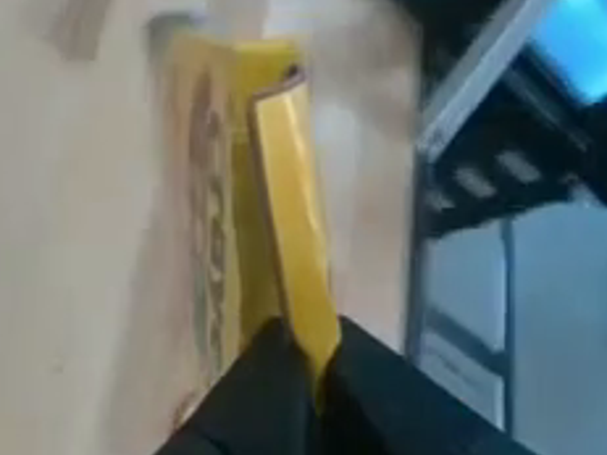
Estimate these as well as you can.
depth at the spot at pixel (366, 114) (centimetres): 52.7
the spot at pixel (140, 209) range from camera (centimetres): 36.7
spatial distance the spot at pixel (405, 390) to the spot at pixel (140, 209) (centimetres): 29.5
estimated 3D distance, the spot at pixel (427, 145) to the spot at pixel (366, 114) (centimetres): 5.8
